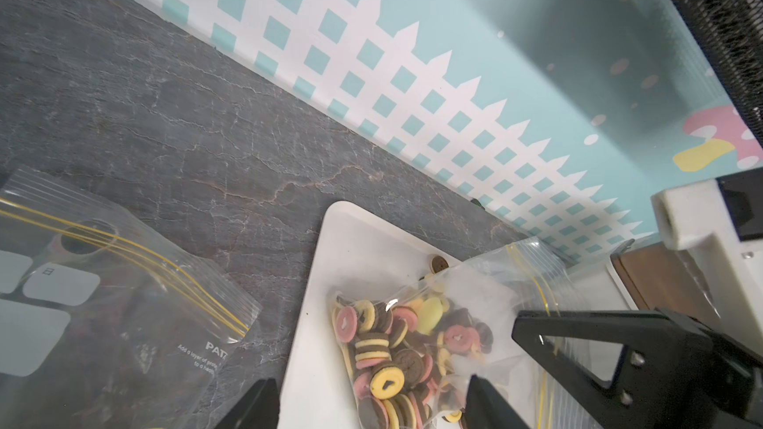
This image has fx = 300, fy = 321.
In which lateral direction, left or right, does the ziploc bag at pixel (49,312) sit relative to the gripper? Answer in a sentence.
The side of the gripper that the ziploc bag at pixel (49,312) is on is the left.
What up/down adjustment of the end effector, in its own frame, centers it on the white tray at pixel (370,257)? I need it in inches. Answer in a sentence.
The up/down offset of the white tray at pixel (370,257) from the tool axis, in the gripper frame, is 4.3 inches down.
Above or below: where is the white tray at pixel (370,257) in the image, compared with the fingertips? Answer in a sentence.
In the image, the white tray at pixel (370,257) is above the fingertips.
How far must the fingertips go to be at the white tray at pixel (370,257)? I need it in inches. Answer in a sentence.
Measured at the fingertips, my distance to the white tray at pixel (370,257) is 10.8 inches.
